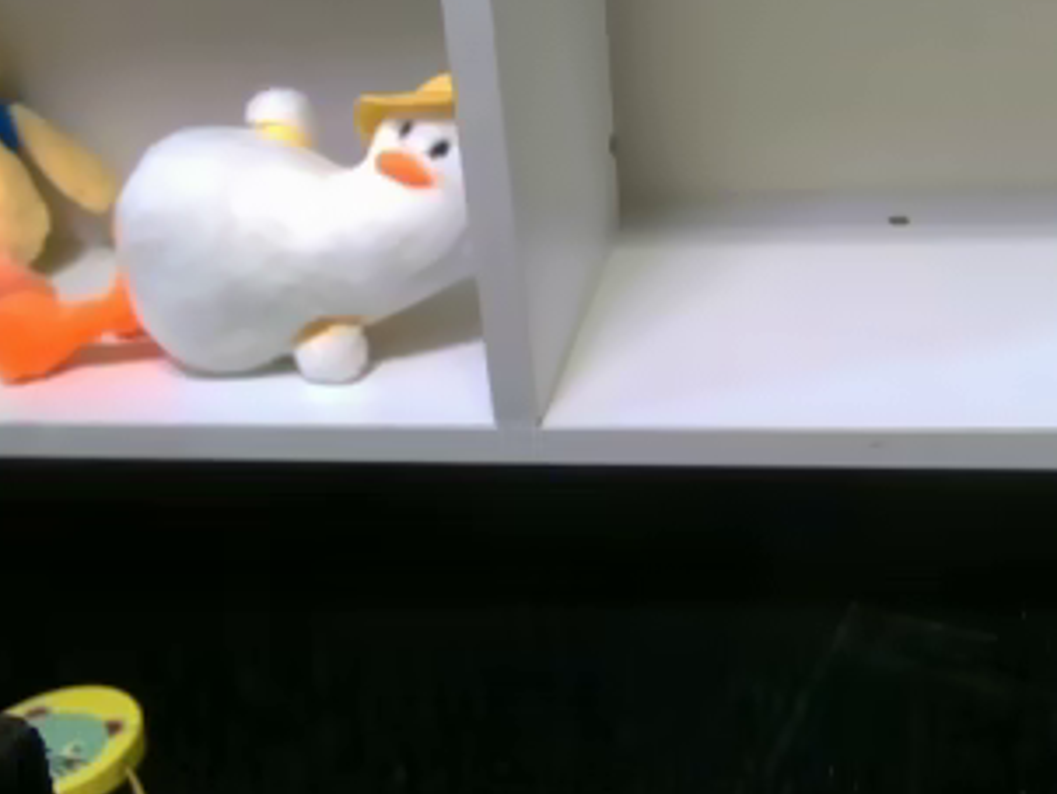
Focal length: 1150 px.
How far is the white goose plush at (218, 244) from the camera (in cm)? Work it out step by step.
True span ~ 7.5 cm
Endpoints: (209, 129), (229, 373)
Apparent span = sqrt((229 - 209)**2 + (373 - 129)**2) = 245 px
Distance from the camera = focal length * true span / apparent span = 1150 * 7.5 / 245 = 35.2 cm
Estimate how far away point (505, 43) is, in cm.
28.4
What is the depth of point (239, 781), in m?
0.332
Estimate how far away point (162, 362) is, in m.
0.372
